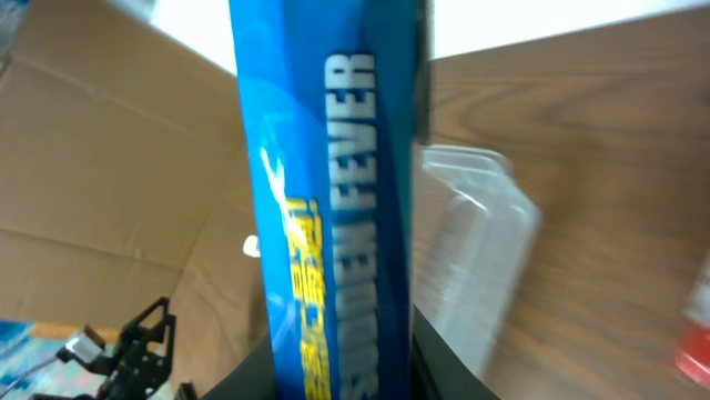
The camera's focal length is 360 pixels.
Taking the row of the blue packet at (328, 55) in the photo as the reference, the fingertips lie below it.
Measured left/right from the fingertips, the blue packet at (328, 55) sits 0.3 cm to the left.
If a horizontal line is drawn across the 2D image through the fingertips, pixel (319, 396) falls below it.
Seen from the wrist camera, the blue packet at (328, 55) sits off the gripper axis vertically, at 6.8 cm up.
